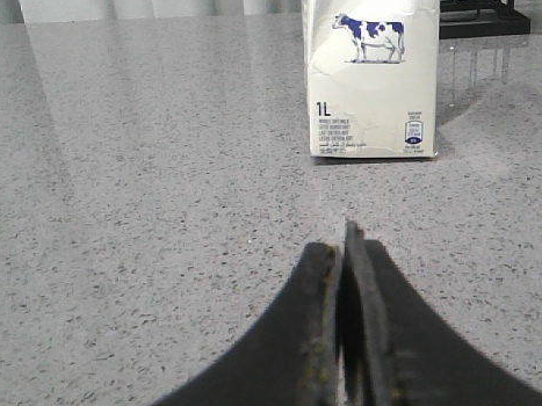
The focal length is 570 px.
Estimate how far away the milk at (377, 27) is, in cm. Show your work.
True size ≈ 7.2 cm
Opposite edges: (303, 27), (438, 27)
Apparent size = 438 - 303 = 135 px
Distance = focal length · true size / apparent size = 570 · 7.2 / 135 = 30.4 cm
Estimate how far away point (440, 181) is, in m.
0.316
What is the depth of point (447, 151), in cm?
35.0
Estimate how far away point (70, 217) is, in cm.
30.1
